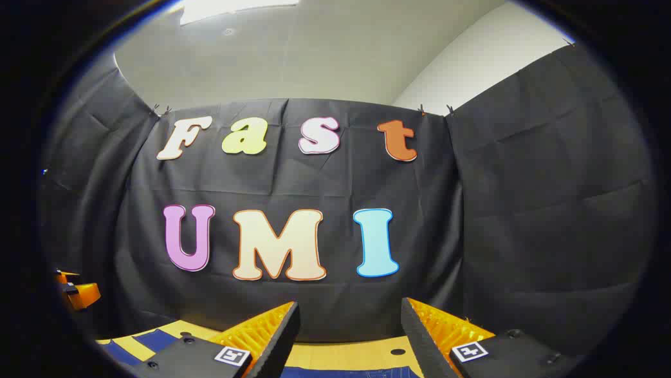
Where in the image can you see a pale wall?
[485, 57]

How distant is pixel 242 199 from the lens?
31.87 inches

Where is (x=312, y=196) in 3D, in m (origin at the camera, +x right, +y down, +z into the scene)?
(-0.098, 0.036, 0.861)

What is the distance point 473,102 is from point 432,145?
1.448ft

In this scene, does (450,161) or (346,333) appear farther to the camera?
(450,161)

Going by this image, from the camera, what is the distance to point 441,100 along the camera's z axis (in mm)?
1495

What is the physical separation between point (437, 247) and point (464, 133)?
77.2 cm

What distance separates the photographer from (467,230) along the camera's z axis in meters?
0.879

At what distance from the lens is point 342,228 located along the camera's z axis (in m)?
0.818

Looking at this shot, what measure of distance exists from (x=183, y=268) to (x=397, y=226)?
3.209 feet

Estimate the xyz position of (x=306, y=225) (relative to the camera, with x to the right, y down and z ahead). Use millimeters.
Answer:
(-117, 164, 803)

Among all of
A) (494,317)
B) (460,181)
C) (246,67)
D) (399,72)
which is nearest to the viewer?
(494,317)

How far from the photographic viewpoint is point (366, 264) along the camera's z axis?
0.758 m

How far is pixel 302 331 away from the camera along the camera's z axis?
0.623 m

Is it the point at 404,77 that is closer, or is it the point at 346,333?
the point at 346,333

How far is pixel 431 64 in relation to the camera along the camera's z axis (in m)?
1.681

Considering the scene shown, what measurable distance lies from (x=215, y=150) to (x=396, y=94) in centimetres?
233.8

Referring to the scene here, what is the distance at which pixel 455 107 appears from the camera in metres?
1.301
